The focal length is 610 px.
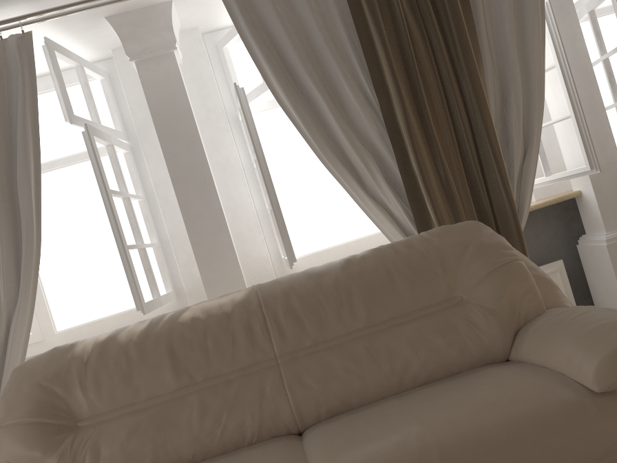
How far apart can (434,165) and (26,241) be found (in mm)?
1797

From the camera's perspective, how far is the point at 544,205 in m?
3.34

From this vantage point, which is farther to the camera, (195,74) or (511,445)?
(195,74)

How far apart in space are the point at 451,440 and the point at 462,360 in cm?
51

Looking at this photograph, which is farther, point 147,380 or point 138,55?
point 138,55

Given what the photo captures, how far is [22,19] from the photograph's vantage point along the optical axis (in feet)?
8.50

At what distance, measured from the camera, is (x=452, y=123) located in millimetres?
2790

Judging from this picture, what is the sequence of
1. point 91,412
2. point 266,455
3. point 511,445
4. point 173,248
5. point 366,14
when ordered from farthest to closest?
point 173,248 > point 366,14 > point 91,412 > point 266,455 > point 511,445

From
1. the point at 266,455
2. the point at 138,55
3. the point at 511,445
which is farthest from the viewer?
the point at 138,55

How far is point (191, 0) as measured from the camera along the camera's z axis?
10.1ft

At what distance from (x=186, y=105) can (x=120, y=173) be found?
49 centimetres

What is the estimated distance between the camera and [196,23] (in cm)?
339

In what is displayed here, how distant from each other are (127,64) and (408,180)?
5.73ft

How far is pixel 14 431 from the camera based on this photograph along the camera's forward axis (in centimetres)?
184

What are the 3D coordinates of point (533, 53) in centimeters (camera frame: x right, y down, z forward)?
(106, -84, 285)

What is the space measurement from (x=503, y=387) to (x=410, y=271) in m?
0.54

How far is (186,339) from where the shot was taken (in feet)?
6.49

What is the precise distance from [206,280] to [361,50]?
133 centimetres

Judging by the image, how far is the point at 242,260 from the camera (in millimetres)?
3433

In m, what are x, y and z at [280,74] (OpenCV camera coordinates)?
(-0.12, -0.70, 2.74)

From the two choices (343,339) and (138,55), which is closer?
(343,339)

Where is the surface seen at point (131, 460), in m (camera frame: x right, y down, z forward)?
(-0.52, 0.67, 1.80)

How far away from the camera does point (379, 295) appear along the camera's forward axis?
200 centimetres
